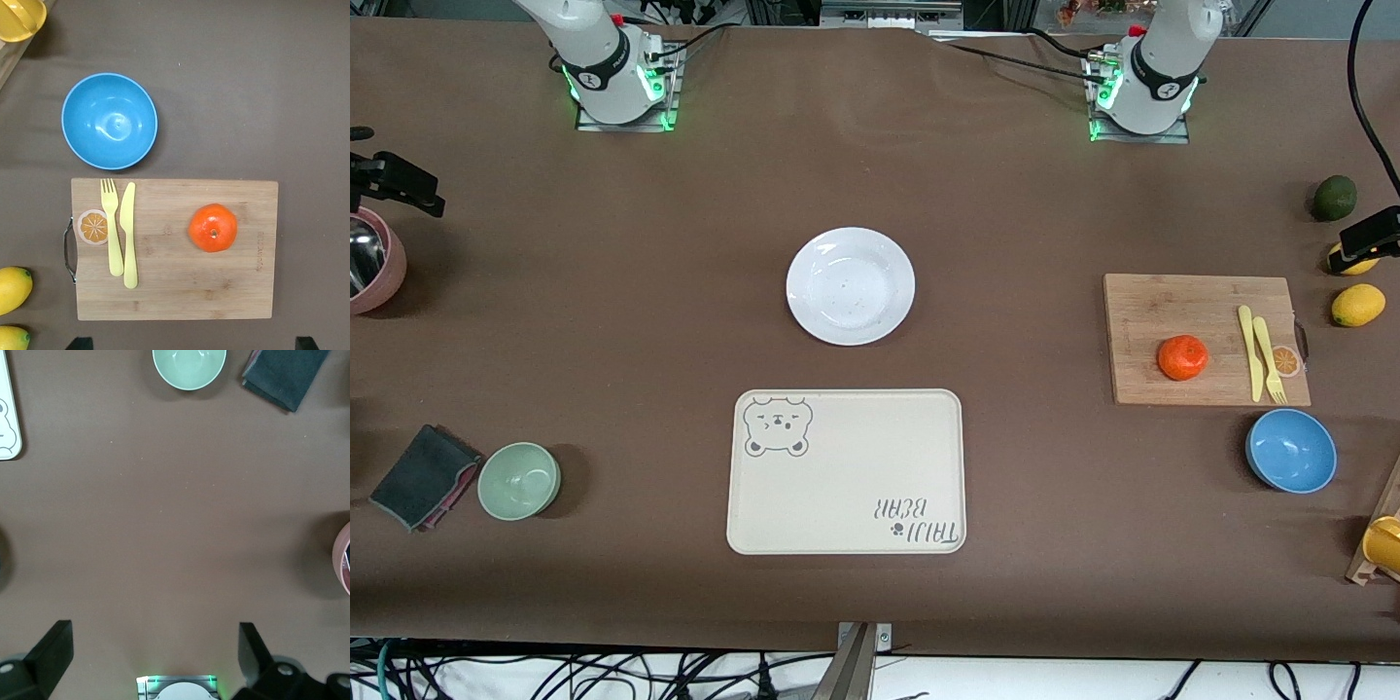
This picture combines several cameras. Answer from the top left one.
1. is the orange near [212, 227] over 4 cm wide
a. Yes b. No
a
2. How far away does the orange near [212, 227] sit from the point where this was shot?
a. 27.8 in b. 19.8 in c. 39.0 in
b
